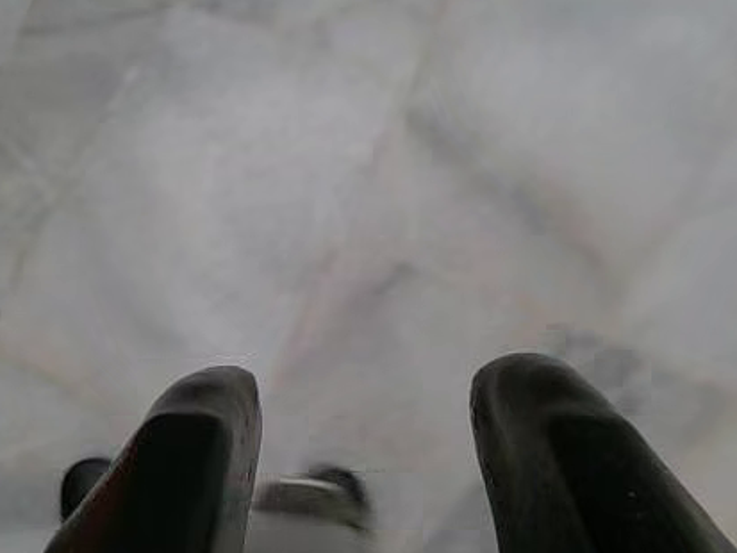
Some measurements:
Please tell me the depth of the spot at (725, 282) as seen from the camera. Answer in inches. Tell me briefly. The camera is separated from the spot at (725, 282) by 25 inches.
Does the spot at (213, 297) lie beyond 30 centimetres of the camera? yes
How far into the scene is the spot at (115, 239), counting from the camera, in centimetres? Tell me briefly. The camera is separated from the spot at (115, 239) by 66 centimetres.
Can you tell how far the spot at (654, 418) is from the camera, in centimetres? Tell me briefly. The spot at (654, 418) appears at a camera distance of 63 centimetres.
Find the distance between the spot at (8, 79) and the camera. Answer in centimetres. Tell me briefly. Measured from the camera, the spot at (8, 79) is 70 centimetres away.
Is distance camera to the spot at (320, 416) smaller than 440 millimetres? no
